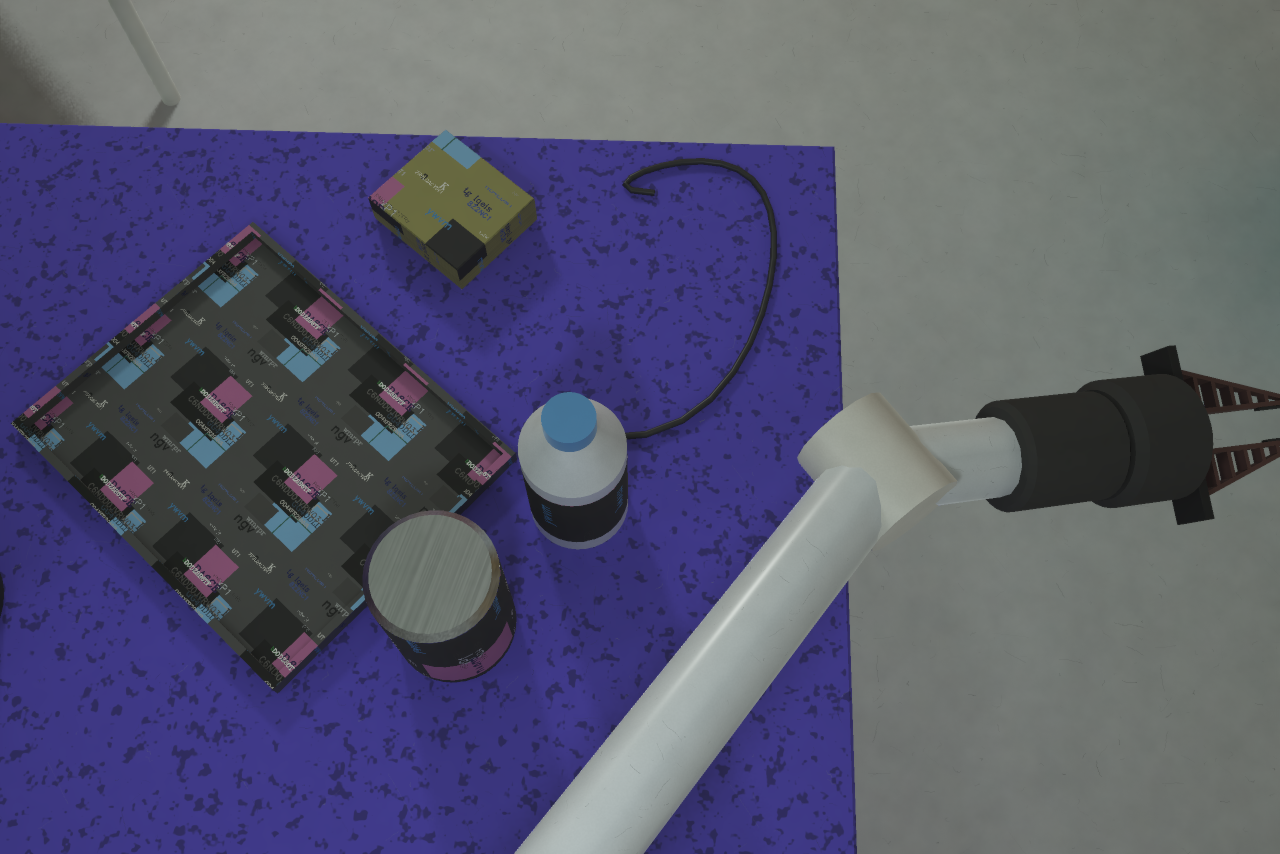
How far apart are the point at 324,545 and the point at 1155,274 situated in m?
1.467

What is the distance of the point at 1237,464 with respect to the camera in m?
0.702

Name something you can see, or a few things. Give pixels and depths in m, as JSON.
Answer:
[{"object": "bottle", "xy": [575, 470], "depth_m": 0.707}, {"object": "can", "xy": [441, 595], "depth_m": 0.681}]

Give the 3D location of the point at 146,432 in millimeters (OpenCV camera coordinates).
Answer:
(-321, 4, 833)

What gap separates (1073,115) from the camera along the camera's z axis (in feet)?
6.520

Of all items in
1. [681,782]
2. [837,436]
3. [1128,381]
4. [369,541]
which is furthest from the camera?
[369,541]

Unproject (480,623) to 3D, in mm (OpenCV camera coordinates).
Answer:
(-85, 105, 684)

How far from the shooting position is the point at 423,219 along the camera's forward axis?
867 mm

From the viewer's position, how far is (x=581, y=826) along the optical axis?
0.503 meters

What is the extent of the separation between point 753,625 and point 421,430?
1.141 feet

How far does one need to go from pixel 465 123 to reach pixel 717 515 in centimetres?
131.6

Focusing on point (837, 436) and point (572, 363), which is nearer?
point (837, 436)

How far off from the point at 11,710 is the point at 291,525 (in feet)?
0.636

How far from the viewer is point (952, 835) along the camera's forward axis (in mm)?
1573

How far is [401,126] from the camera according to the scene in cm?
197.7

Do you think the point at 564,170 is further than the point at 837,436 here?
Yes

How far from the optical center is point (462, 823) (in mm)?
742

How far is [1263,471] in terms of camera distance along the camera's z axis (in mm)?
1759
